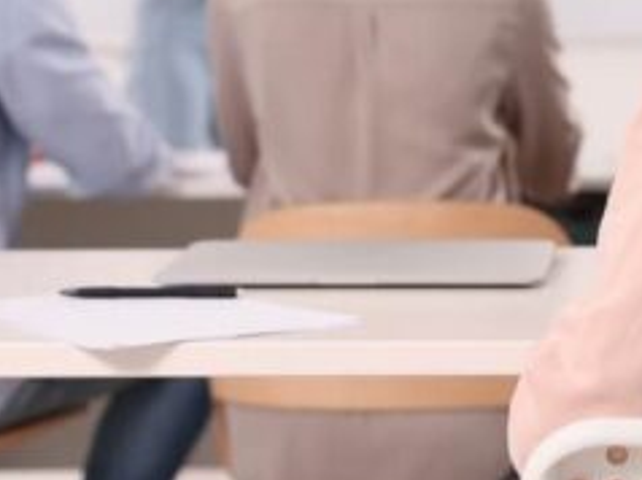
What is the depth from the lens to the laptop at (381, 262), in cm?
215.0
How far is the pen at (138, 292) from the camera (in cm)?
200.2
